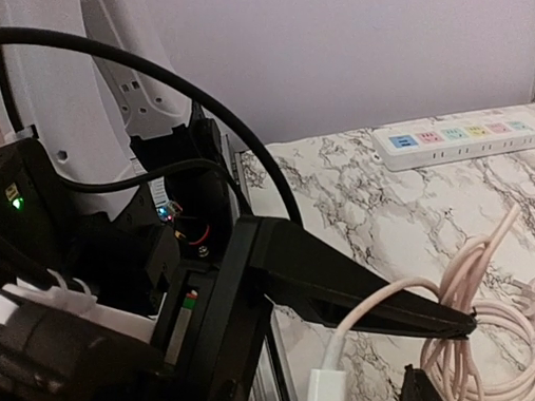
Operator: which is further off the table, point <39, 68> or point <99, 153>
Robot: point <39, 68>
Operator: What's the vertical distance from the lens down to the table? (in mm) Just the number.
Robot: 263
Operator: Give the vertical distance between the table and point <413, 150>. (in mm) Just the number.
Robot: 28
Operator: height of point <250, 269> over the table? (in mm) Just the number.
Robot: 182
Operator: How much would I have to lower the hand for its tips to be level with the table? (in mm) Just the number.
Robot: 165
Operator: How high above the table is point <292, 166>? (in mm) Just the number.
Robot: 0
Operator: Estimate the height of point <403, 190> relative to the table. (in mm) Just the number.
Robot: 0
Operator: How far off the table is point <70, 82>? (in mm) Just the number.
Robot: 236
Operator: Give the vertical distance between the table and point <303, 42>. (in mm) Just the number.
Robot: 142
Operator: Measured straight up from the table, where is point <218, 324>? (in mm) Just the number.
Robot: 177
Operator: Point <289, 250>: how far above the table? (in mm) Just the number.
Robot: 184
